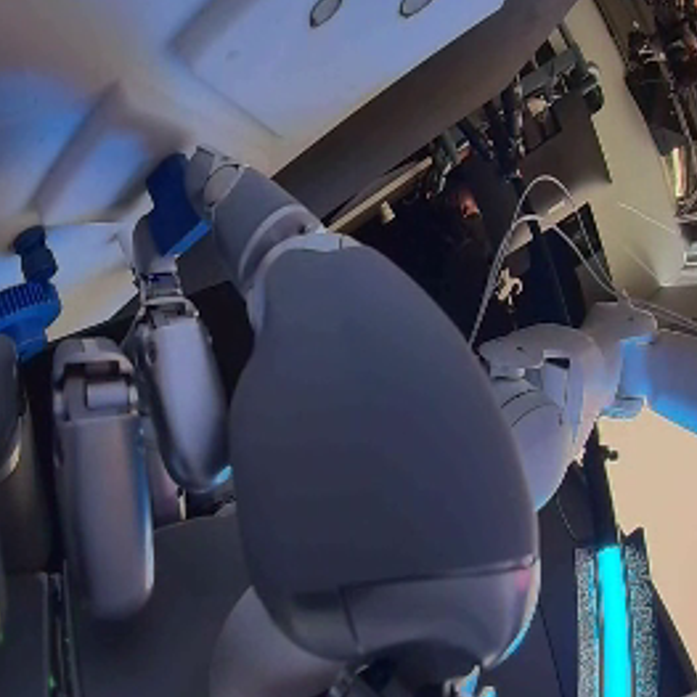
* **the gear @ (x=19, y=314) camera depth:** 12 cm.
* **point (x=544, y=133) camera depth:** 126 cm.
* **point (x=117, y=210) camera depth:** 12 cm.
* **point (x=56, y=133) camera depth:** 7 cm.
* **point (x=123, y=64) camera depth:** 7 cm.
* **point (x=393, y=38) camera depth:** 14 cm.
